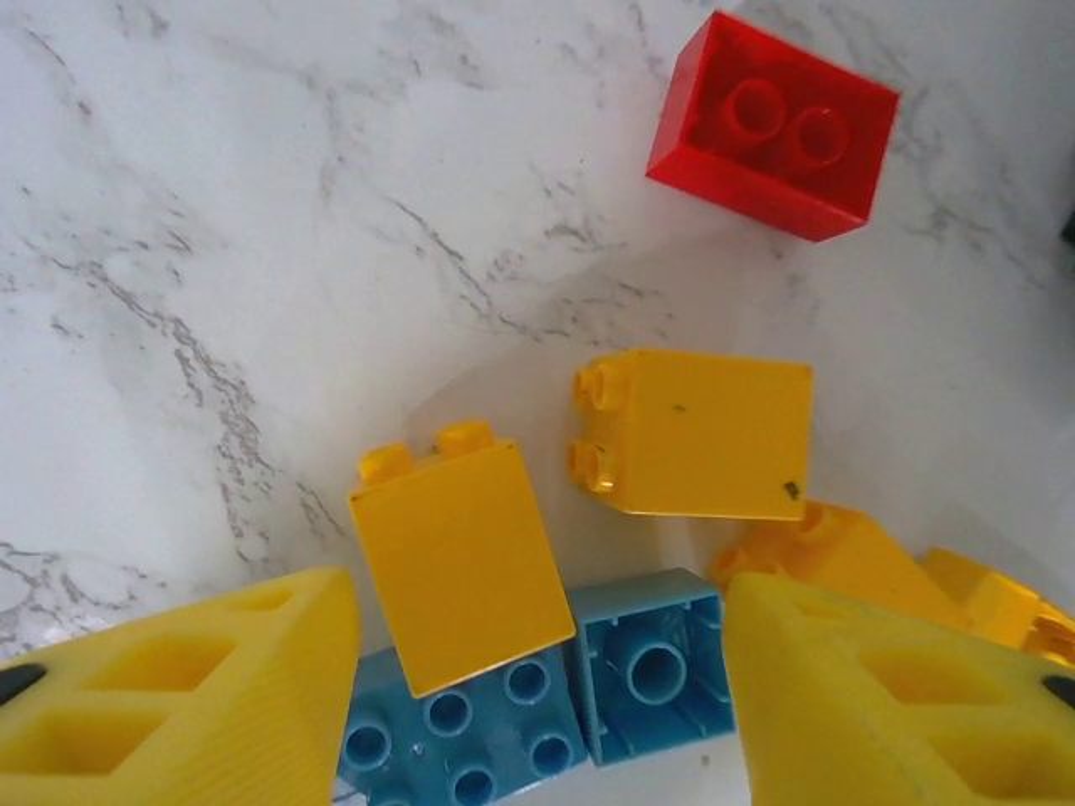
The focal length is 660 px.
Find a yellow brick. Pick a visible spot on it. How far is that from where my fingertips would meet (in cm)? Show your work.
Where the fingertips would meet: at (541, 605), depth ≈ 9.5 cm
Yellow brick: at (457, 556), depth ≈ 11.9 cm
Forward = object depth − fingertip depth = 11.9 − 9.5 = 2.4 cm
Right of the fingertips ≈ -1.5 cm
Down from the fingertips ≈ -0.1 cm
Total distance = √(forward² + right² + down²) = √(2.4² + (-1.5)² + (-0.1)²) = 2.8 cm
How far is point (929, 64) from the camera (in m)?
0.176
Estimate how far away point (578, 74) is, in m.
0.155
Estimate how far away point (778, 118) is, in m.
0.142
